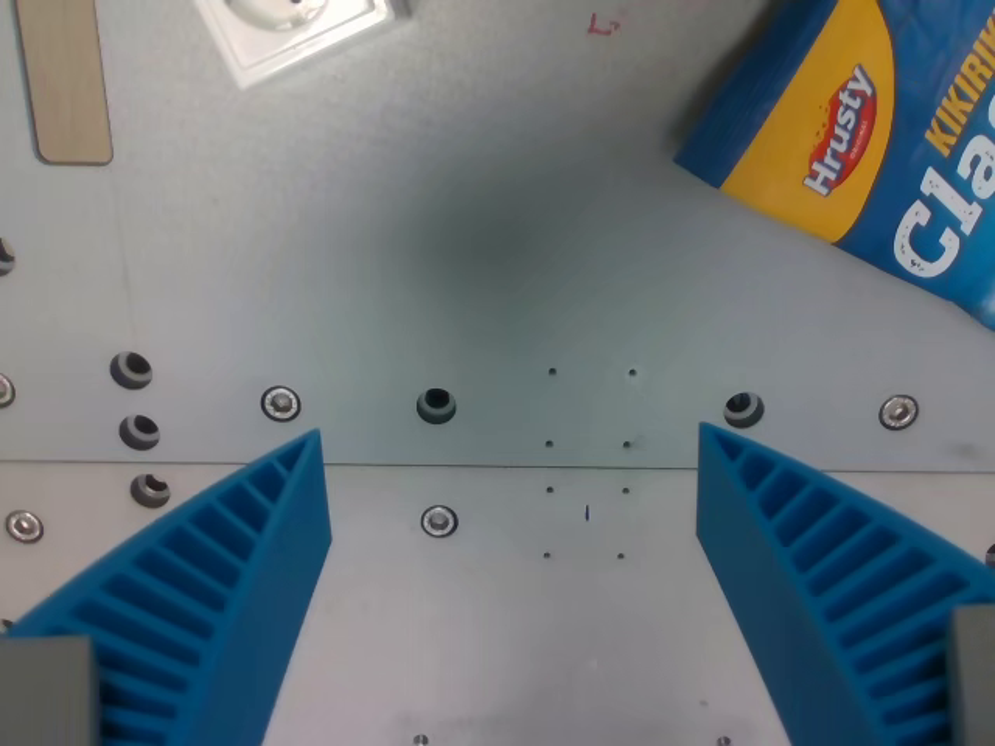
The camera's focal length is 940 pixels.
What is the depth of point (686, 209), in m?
0.517
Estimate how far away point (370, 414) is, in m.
0.570
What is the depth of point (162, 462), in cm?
58.1
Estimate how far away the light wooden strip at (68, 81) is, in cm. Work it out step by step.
Actual size ≈ 3.9 cm
Opposite edges: (27, 86), (103, 77)
Size in pixels = √((103 − 27)² + (86 − 77)²) = 77 px
Depth = focal length × actual size ÷ size in pixels = 940 × 3.9 ÷ 77 = 47.6 cm
